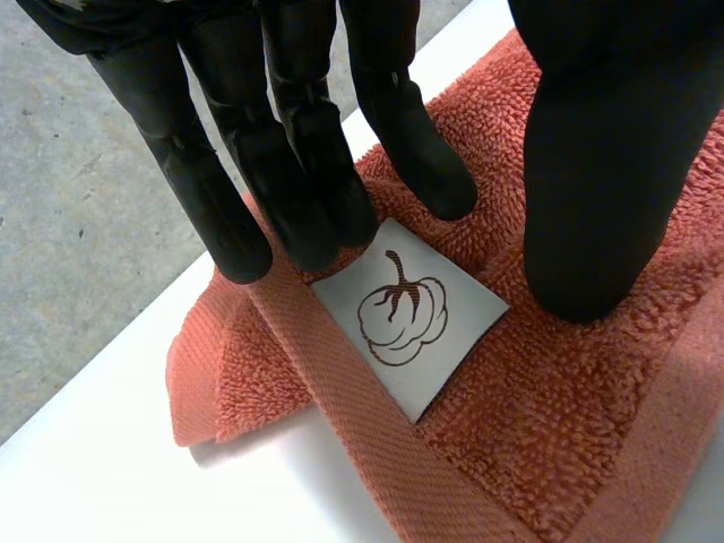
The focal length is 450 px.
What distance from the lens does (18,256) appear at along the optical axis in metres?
0.41

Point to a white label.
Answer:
(407, 311)

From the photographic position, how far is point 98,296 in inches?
17.51

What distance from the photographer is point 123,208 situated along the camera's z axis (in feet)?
1.48

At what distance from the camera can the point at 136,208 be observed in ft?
1.50

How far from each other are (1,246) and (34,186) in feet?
0.20

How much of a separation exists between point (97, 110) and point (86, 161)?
51 mm

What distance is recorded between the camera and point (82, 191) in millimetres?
432

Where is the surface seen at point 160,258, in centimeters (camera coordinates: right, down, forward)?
(-21.7, -1.8, 47.3)

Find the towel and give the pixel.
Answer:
[543,454]

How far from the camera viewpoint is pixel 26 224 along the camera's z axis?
0.41m

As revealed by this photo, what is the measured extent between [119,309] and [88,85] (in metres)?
0.22

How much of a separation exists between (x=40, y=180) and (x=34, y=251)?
67mm

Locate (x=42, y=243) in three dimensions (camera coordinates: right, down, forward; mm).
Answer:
(-305, -30, 418)

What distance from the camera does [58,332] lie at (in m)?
0.43

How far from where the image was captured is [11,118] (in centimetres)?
39.6
